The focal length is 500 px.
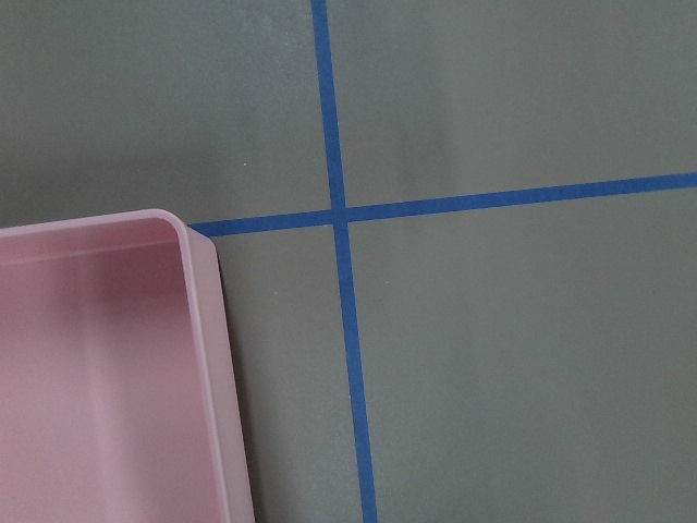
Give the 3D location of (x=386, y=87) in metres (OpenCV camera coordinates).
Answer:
(0.025, -0.117, 0.343)

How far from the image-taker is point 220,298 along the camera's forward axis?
32.8 centimetres

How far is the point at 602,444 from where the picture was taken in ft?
1.169

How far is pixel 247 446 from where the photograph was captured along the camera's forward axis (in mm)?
346

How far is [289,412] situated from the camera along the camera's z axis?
347 mm

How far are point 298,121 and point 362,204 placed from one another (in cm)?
7.0

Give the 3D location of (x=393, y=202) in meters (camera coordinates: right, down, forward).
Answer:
(0.030, -0.040, 0.346)

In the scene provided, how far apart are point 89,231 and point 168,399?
135mm

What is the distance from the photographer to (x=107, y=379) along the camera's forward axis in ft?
1.108

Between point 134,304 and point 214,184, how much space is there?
96mm

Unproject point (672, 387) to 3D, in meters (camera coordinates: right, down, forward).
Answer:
(0.230, 0.091, 0.357)

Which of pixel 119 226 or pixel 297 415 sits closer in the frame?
pixel 119 226

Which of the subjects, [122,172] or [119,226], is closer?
[119,226]

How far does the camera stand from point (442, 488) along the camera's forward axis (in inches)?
13.89

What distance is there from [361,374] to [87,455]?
0.629 feet

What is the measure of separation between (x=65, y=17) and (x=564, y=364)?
41.4 centimetres

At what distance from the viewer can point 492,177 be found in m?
0.348

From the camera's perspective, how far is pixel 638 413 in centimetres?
35.7

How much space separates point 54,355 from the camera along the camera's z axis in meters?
0.336

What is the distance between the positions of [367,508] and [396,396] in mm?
81

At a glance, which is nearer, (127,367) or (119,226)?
(119,226)
